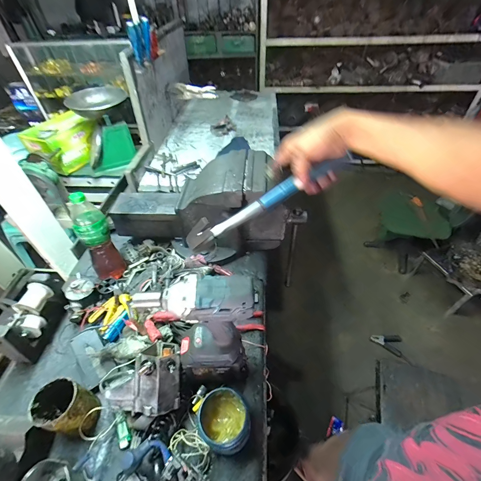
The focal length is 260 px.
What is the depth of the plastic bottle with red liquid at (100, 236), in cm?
70.4
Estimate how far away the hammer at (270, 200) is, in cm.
46.7
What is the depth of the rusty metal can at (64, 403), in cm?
49.6
